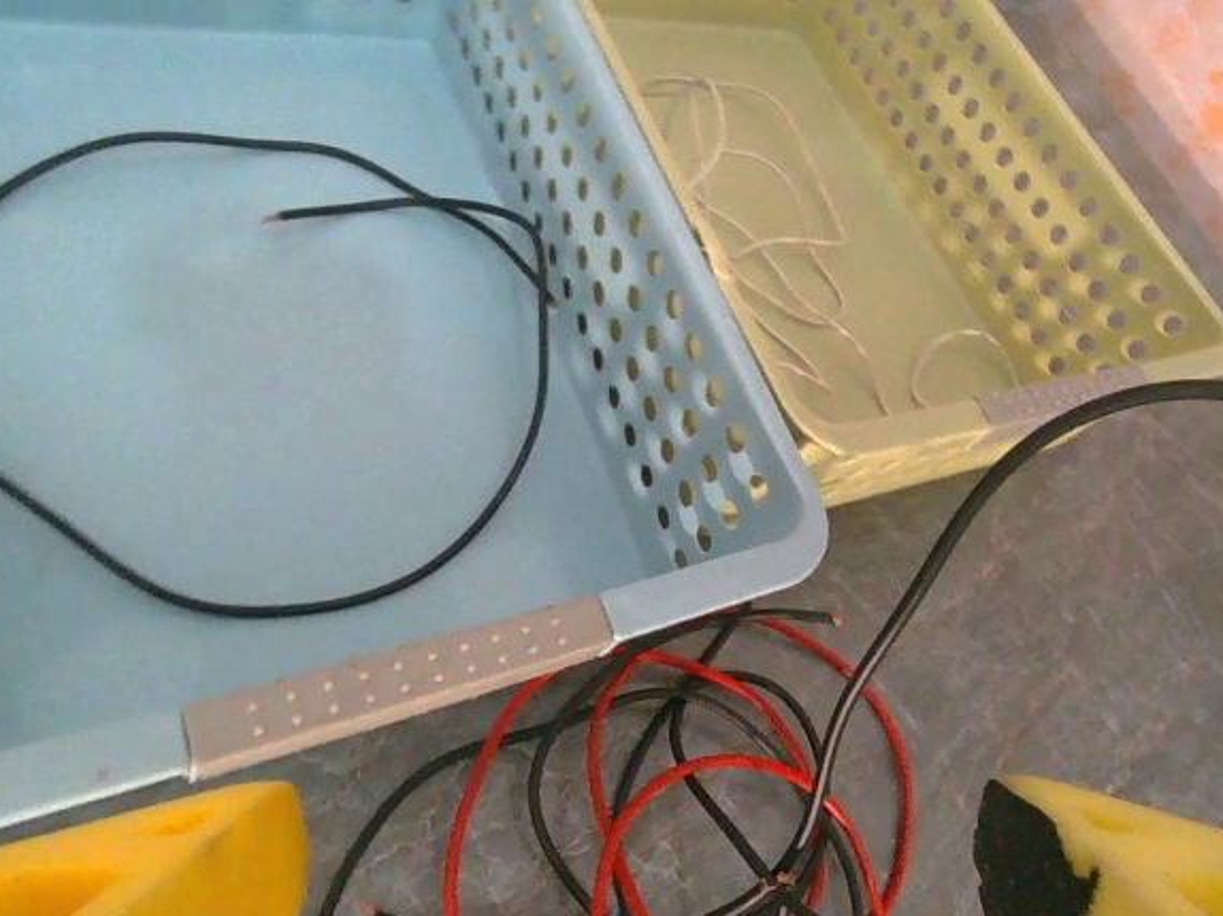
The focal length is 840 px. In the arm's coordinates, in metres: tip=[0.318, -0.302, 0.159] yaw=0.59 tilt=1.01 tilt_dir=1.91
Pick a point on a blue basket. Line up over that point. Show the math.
Blue basket: at (399, 678)
Spot straight below the gripper: (429, 909)
Gap right in the picture ≈ -0.022 m
Gap up in the picture ≈ 0.033 m
Picture right, in the arm's axes = (cos(yaw), sin(yaw)) = (cos(0.59), sin(0.59)) = (0.831, 0.556)
Picture up, in the arm's axes = (-sin(yaw), cos(yaw)) = (-0.556, 0.831)
Move = gap right × picture right + gap up × picture up = -0.022 × (0.831, 0.556) + 0.033 × (-0.556, 0.831) = (-0.037, 0.015) m
New position = tip + move = (0.318, -0.302) + (-0.037, 0.015) = (0.281, -0.287) m
Length of the move = √((-0.037)² + 0.015²) = 0.040 m
Lined up before moving (within 0.02 m)? 0.040 ≥ 0.02, so no
